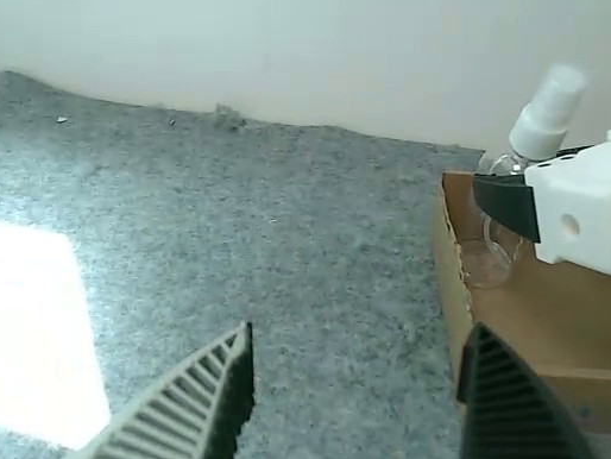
**Question:** Quick one: the spot at pixel (207, 76) nearer the lens than the spot at pixel (598, 397)? True or false?
**Answer:** False

**Question:** What is the depth value of the spot at pixel (30, 93)?
**Answer:** Roughly 642 mm

**Question:** Which is the more distant of the spot at pixel (350, 219) and the spot at pixel (316, 351)?
**Answer:** The spot at pixel (350, 219)

**Question:** Assess if the spot at pixel (550, 313) is at a larger distance from the camera than the spot at pixel (421, 46). True or false?
**Answer:** False

**Question:** Distance of the spot at pixel (421, 46) relative to the spot at pixel (598, 397)?
**Answer:** Roughly 399 mm

